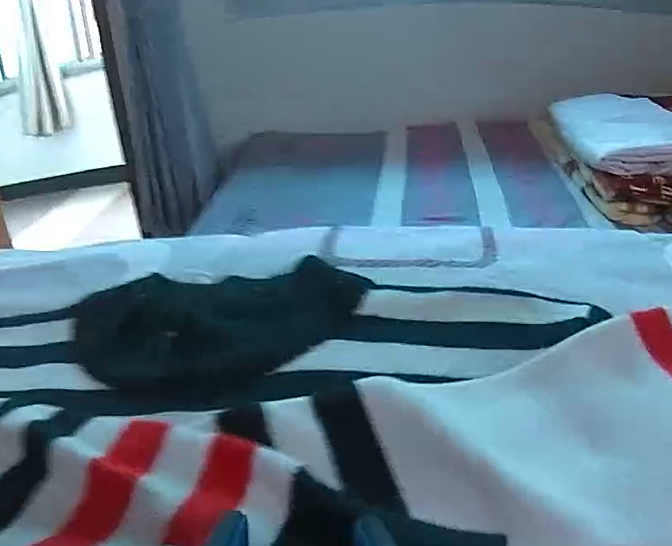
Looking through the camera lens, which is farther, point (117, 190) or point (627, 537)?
point (117, 190)

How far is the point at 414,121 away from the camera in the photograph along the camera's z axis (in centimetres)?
170.6

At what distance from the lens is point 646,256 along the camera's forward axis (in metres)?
0.336

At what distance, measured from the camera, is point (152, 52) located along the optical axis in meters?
1.554

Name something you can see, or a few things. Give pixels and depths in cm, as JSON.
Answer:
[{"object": "shirt", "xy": [525, 449], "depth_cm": 19.6}]

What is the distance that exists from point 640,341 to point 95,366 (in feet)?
0.787

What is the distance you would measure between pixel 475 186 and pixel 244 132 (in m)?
0.761

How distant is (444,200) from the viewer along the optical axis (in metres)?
1.181

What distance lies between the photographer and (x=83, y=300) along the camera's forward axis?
32.0 cm

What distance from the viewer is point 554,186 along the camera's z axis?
4.020 ft

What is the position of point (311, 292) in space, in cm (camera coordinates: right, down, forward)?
(-1.2, 1.0, 30.4)

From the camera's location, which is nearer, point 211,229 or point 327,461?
point 327,461

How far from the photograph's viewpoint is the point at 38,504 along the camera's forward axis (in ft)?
0.601

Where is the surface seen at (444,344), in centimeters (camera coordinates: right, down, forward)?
(4.7, 3.0, 26.3)

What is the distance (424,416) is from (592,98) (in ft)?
4.551

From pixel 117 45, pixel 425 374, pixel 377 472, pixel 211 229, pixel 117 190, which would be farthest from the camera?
pixel 117 190

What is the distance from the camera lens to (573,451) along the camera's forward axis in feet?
0.631

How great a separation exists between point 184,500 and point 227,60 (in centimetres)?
164.3
